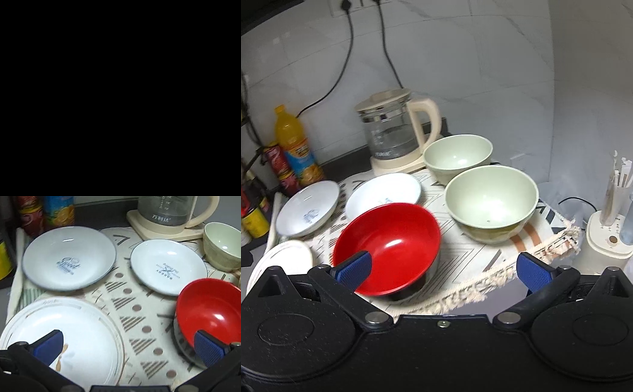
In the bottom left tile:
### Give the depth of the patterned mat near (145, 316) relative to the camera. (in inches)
About 14.5 inches.

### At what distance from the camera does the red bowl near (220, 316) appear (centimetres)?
About 35.0 centimetres.

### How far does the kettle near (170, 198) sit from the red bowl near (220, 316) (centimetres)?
About 28.9 centimetres.

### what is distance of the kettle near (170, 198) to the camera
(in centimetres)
About 42.2 centimetres.

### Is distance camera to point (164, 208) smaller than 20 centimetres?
No.

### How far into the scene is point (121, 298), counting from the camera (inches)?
About 15.3 inches.

